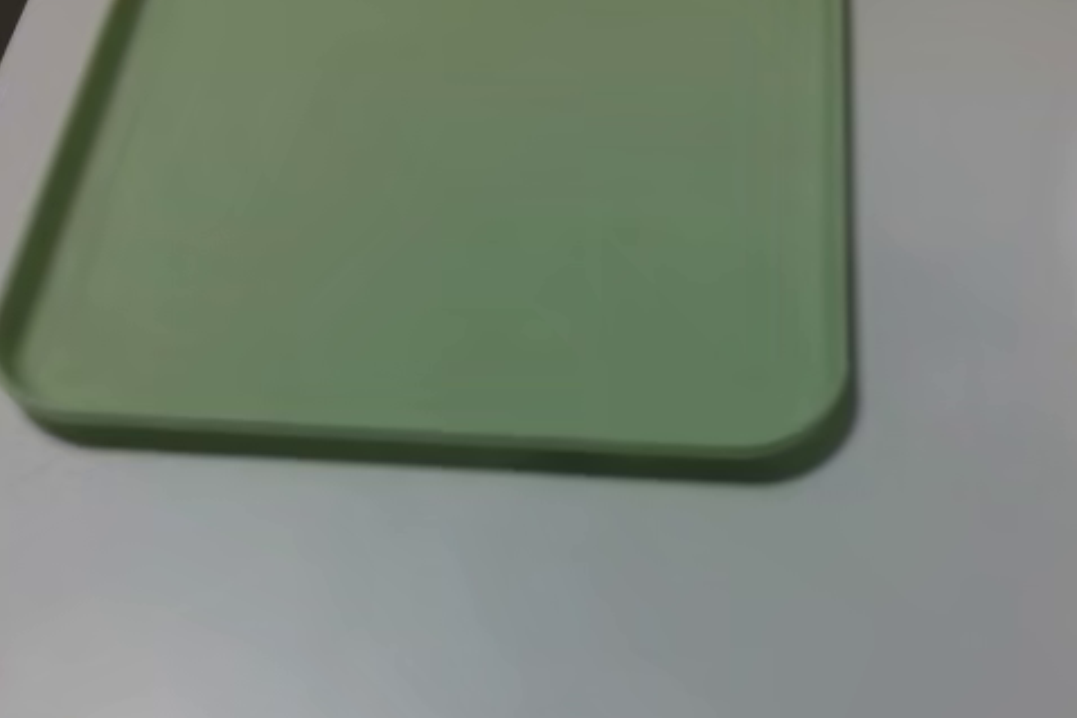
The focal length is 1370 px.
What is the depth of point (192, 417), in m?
0.409
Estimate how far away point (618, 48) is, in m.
0.497
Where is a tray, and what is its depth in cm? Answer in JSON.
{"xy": [440, 199], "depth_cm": 46.0}
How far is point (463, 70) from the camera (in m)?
0.492
